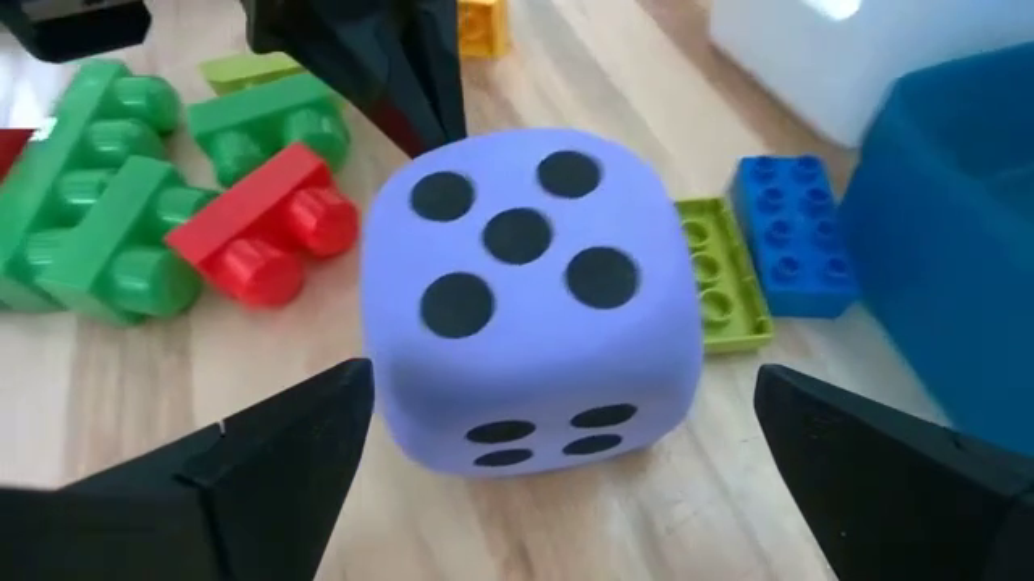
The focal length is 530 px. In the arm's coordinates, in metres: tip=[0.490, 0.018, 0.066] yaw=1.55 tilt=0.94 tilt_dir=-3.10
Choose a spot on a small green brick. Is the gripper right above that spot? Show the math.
Small green brick: pixel (734, 309)
Going straight down, the gripper lands at: (568, 393)
Offset right in the picture: about 0.060 m
Offset up in the picture: about 0.052 m
Picture right, in the arm's axes = (cos(yaw), sin(yaw)) = (cos(1.55), sin(1.55)) = (0.021, 1.000)
Picture up, in the arm's axes = (-sin(yaw), cos(yaw)) = (-1.000, 0.021)
Move = offset right * picture right + offset up * picture up = 0.060 * (0.021, 1.000) + 0.052 * (-1.000, 0.021) = (-0.051, 0.061) m
Goal = tip + move = (0.490, 0.018) + (-0.051, 0.061) = (0.439, 0.079) m
Distance to move = sqrt((-0.051)^2 + 0.061^2) = 0.080 m
Lined up (within 0.02 m)? 0.080 >= 0.02, so no
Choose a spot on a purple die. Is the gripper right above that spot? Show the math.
Purple die: pixel (533, 309)
Going straight down, the gripper lands at: (568, 393)
Offset right in the picture: about -0.007 m
Offset up in the picture: about 0.017 m
Picture right, in the arm's axes = (cos(yaw), sin(yaw)) = (cos(1.55), sin(1.55)) = (0.021, 1.000)
Picture up, in the arm's axes = (-sin(yaw), cos(yaw)) = (-1.000, 0.021)
Move = offset right * picture right + offset up * picture up = -0.007 * (0.021, 1.000) + 0.017 * (-1.000, 0.021) = (-0.017, -0.007) m
Goal = tip + move = (0.490, 0.018) + (-0.017, -0.007) = (0.473, 0.011) m
Distance to move = sqrt((-0.017)^2 + (-0.007)^2) = 0.018 m
Lined up (within 0.02 m)? 0.018 < 0.02, so yes
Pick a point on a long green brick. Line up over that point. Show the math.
Long green brick: pixel (246, 123)
Going straight down, the gripper lands at: (568, 393)
Offset right in the picture: about -0.135 m
Offset up in the picture: about 0.143 m
Picture right, in the arm's axes = (cos(yaw), sin(yaw)) = (cos(1.55), sin(1.55)) = (0.021, 1.000)
Picture up, in the arm's axes = (-sin(yaw), cos(yaw)) = (-1.000, 0.021)
Move = offset right * picture right + offset up * picture up = -0.135 * (0.021, 1.000) + 0.143 * (-1.000, 0.021) = (-0.146, -0.132) m
Goal = tip + move = (0.490, 0.018) + (-0.146, -0.132) = (0.344, -0.114) m
Distance to move = sqrt((-0.146)^2 + (-0.132)^2) = 0.197 m
Lined up before the move (within 0.02 m)? 0.197 >= 0.02, so no
